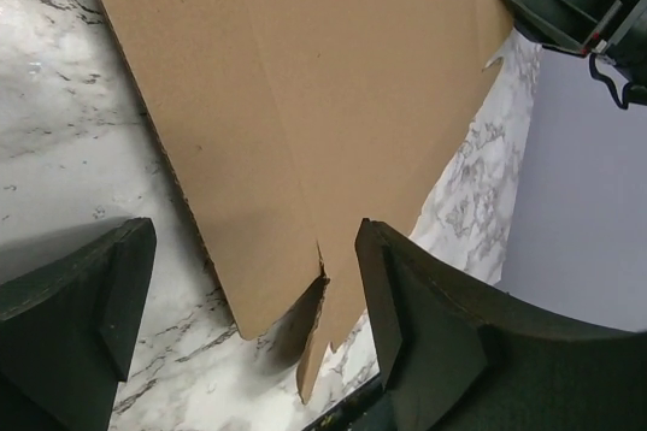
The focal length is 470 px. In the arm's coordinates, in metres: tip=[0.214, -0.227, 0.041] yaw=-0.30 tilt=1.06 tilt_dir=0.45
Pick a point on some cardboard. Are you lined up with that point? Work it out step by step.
Cardboard: at (310, 25)
Spot straight below the gripper: (197, 214)
Offset right in the image ≈ 0.068 m
Offset up in the image ≈ 0.066 m
Image right, in the arm's axes = (cos(yaw), sin(yaw)) = (cos(-0.30), sin(-0.30)) = (0.955, -0.296)
Image up, in the arm's axes = (-sin(yaw), cos(yaw)) = (0.296, 0.955)
Move = offset right × image right + offset up × image up = 0.068 × (0.955, -0.296) + 0.066 × (0.296, 0.955) = (0.084, 0.043) m
New position = tip + move = (0.214, -0.227) + (0.084, 0.043) = (0.298, -0.184) m
Length of the move = √(0.084² + 0.043²) = 0.094 m
Lined up (within 0.02 m)? 0.094 ≥ 0.02, so no
